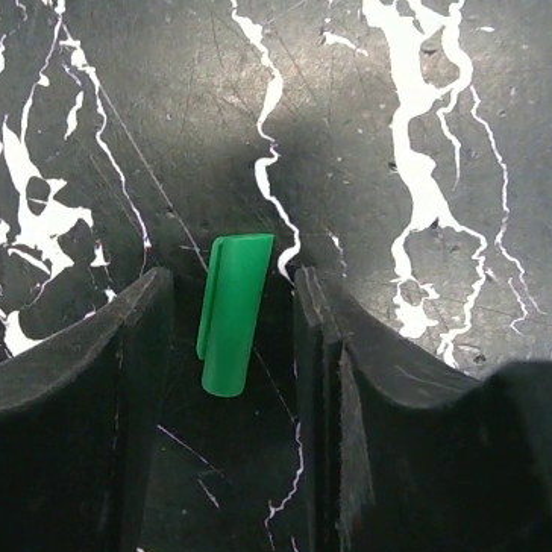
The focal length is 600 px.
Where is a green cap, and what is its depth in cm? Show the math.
Location: (234, 313)
Opposite edges: (217, 396), (244, 234)
Size in the image = √((244 − 217)² + (396 − 234)²) = 164 px
Actual size ≈ 4.2 cm
Distance = focal length × actual size / size in the image = 600 × 4.2 / 164 = 15.4 cm
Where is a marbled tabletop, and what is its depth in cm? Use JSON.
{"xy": [537, 25], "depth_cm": 14.5}
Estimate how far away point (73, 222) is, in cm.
15.3
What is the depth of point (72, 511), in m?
0.07
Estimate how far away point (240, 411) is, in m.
0.16
